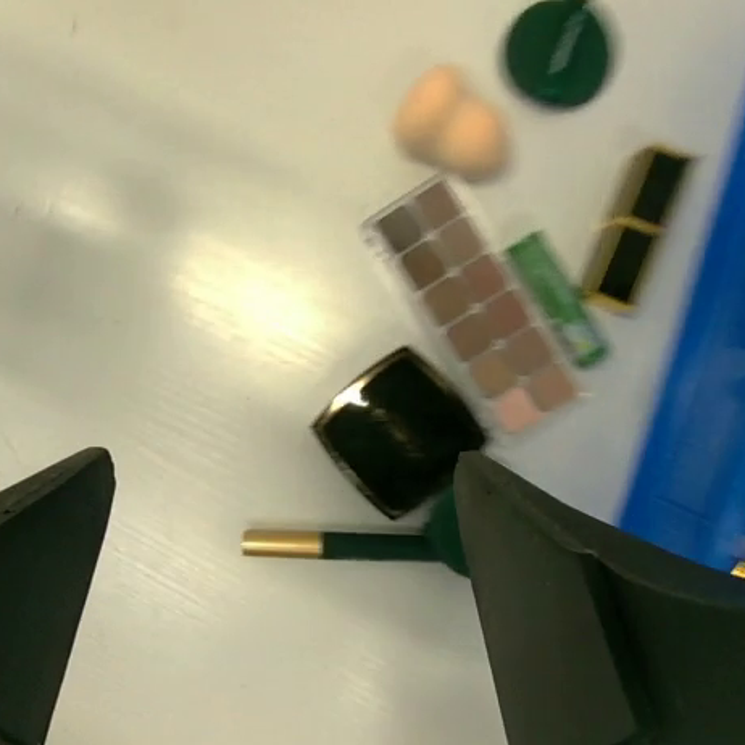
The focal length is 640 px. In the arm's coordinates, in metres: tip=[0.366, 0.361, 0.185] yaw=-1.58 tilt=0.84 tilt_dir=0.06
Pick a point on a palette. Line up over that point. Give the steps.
Palette: at (470, 297)
Spot straight below the gripper: (323, 412)
Gap right in the image ~ 0.070 m
Gap up in the image ~ 0.057 m
Image right, in the arm's axes = (cos(yaw), sin(yaw)) = (cos(-1.58), sin(-1.58)) = (-0.009, -1.000)
Image up, in the arm's axes = (-sin(yaw), cos(yaw)) = (1.000, -0.009)
Move = gap right * image right + gap up * image up = 0.070 * (-0.009, -1.000) + 0.057 * (1.000, -0.009) = (0.056, -0.071) m
Goal = tip + move = (0.366, 0.361) + (0.056, -0.071) = (0.422, 0.290) m
Length of the move = sqrt(0.056**2 + (-0.071)**2) = 0.090 m
Lined up already (within 0.02 m)? 0.090 >= 0.02, so no
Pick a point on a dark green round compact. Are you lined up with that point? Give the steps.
Dark green round compact: at (558, 44)
Spot straight below the gripper: (323, 412)
Gap right in the image ~ 0.111 m
Gap up in the image ~ 0.175 m
Image right, in the arm's axes = (cos(yaw), sin(yaw)) = (cos(-1.58), sin(-1.58)) = (-0.009, -1.000)
Image up, in the arm's axes = (-sin(yaw), cos(yaw)) = (1.000, -0.009)
Move = gap right * image right + gap up * image up = 0.111 * (-0.009, -1.000) + 0.175 * (1.000, -0.009) = (0.174, -0.113) m
Goal = tip + move = (0.366, 0.361) + (0.174, -0.113) = (0.540, 0.248) m
Length of the move = sqrt(0.174**2 + (-0.113)**2) = 0.207 m
Lined up (within 0.02 m)? 0.207 >= 0.02, so no
